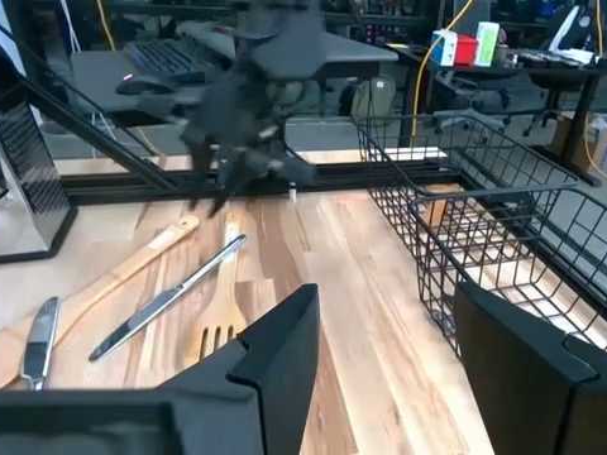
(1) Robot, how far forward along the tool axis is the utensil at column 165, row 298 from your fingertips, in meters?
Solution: 0.290 meters in the pointing direction.
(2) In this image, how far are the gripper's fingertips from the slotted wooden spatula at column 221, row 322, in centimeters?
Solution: Roughly 34.5 centimeters.
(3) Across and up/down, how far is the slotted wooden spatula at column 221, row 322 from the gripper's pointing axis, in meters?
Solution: The gripper should go 0.146 meters left and 0.179 meters down.
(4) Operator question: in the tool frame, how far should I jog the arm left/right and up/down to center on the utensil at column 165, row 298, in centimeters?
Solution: Aligning the claw with the utensil at column 165, row 298 in the gripper's own frame takes 21.8 centimeters left and 17.2 centimeters down.
